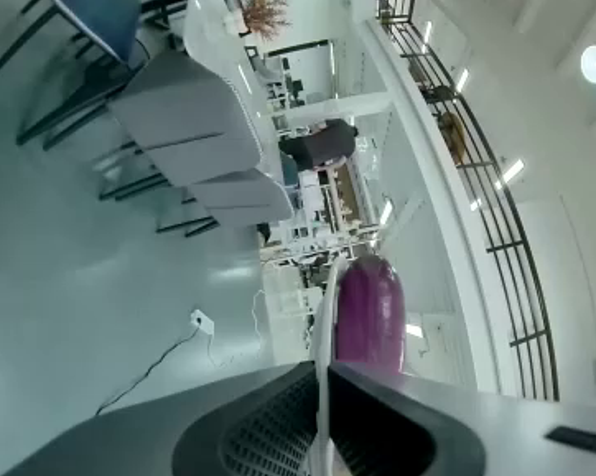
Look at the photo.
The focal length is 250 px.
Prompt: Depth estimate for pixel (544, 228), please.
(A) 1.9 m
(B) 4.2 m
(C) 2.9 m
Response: C

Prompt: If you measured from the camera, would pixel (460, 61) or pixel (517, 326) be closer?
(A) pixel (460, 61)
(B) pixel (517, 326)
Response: B

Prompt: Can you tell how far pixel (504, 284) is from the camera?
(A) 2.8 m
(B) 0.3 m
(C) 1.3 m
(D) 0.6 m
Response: A

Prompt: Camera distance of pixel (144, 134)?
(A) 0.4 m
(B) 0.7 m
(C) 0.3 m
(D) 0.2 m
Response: B

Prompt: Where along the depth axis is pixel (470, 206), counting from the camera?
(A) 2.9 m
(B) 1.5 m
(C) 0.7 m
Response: A

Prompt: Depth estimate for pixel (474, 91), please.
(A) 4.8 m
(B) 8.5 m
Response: A

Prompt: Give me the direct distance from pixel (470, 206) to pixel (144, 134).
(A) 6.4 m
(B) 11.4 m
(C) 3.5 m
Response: C

